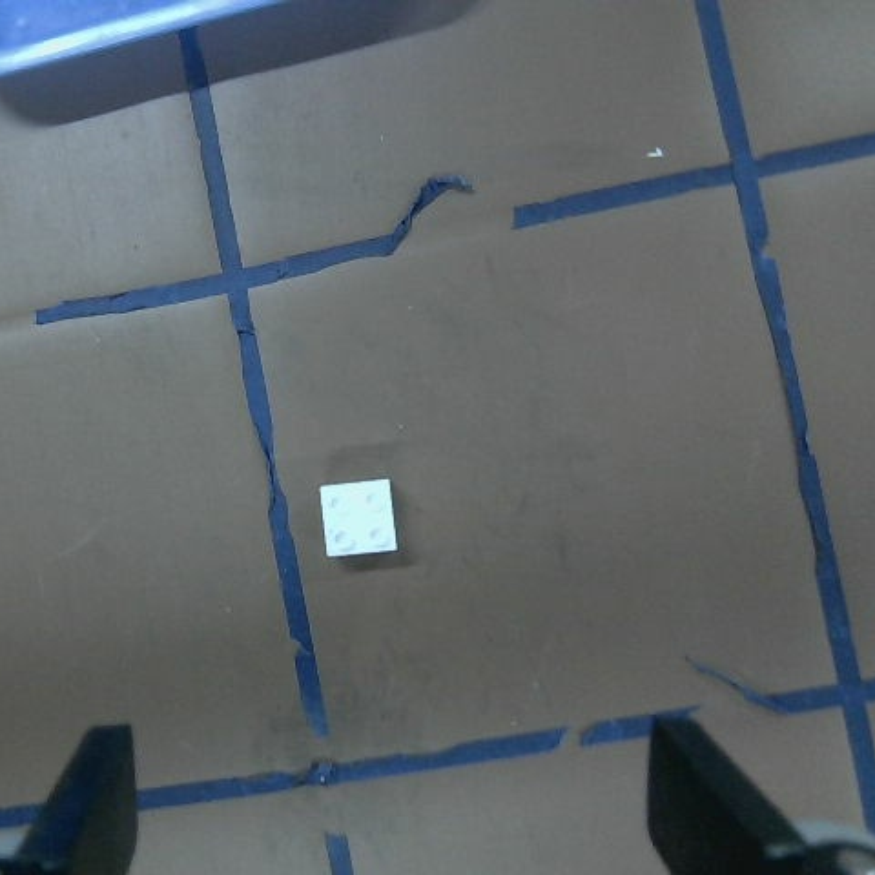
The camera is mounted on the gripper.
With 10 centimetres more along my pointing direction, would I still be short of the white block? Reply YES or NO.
YES

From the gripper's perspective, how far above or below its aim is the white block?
0.6 centimetres up

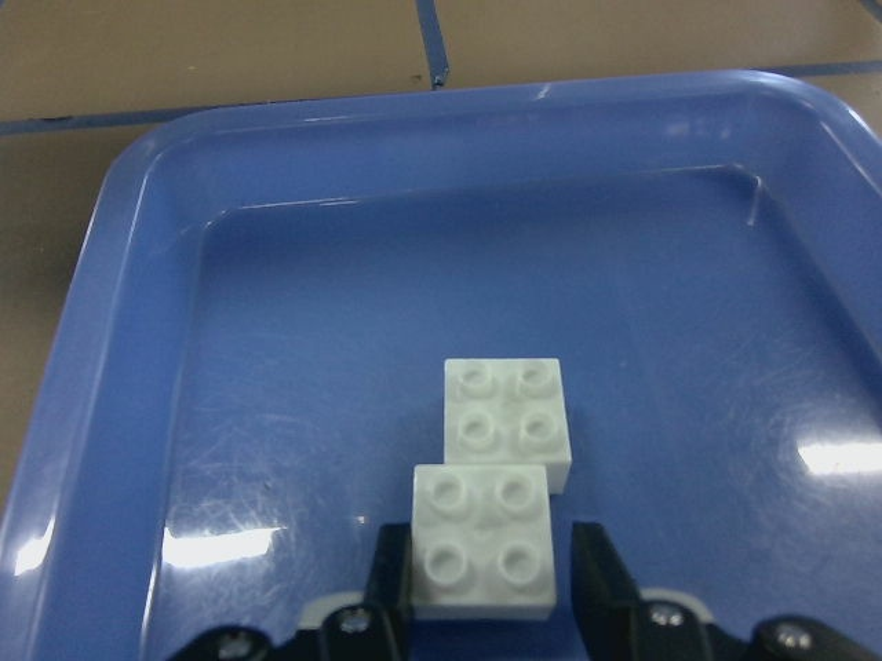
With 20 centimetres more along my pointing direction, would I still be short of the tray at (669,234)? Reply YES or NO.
NO

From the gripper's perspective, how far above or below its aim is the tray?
8.7 centimetres up

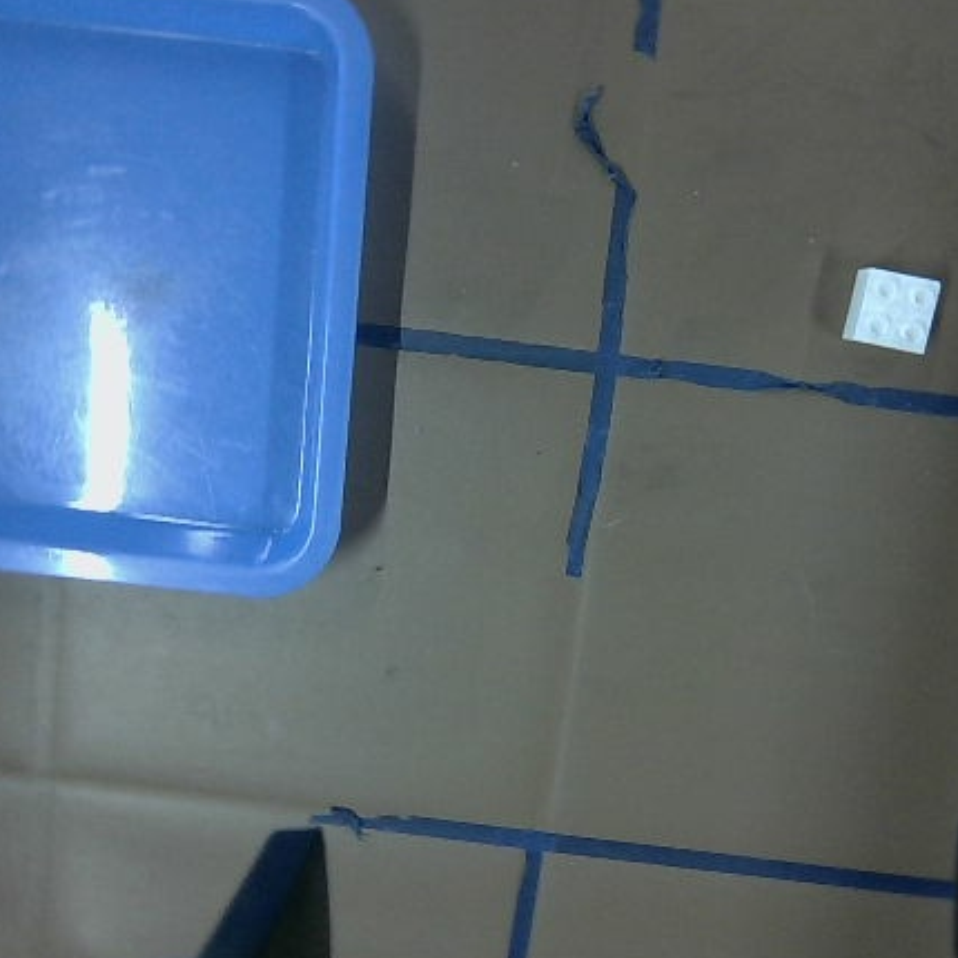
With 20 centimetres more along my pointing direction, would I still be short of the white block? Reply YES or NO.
YES

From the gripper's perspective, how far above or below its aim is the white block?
10.4 centimetres up

